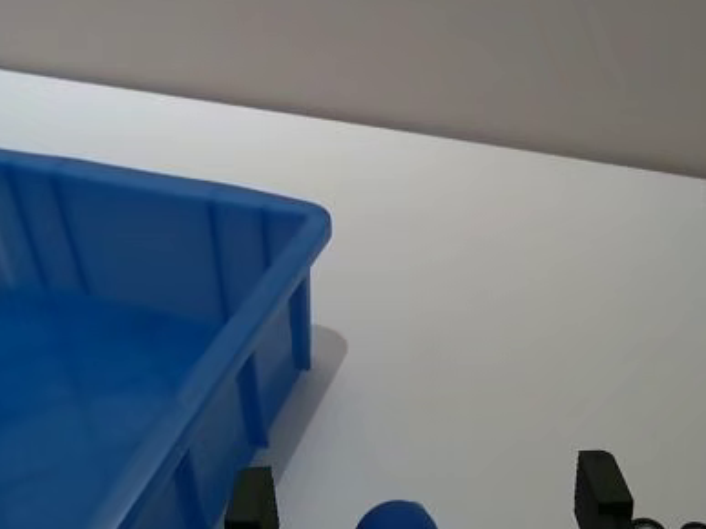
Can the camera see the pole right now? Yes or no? No
Depth estimate for the box at pixel (137, 188), please. Along the camera's viewing axis, the box at pixel (137, 188) is 31.0 cm out.
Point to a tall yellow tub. I can't find the tall yellow tub in this picture.
